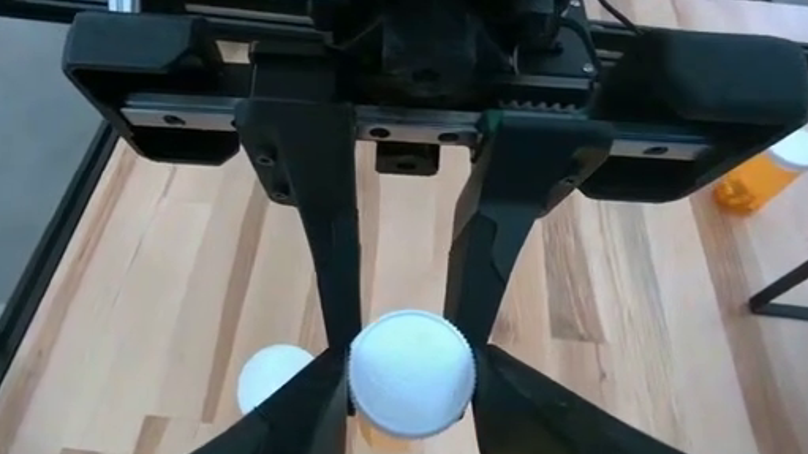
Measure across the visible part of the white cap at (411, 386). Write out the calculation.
Physical size ≈ 2.6 cm
Opposite edges: (411, 310), (411, 437)
Apparent size = 437 - 310 = 127 px
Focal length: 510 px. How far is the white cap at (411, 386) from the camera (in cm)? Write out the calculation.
Depth = focal length × physical size / apparent size = 510 × 2.6 / 127 = 10.4 cm
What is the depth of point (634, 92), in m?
0.135
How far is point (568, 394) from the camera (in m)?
0.080
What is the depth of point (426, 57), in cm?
12.2
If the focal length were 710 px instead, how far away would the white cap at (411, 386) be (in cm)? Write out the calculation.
Depth = focal length × physical size / apparent size = 710 × 2.6 / 127 = 14.5 cm
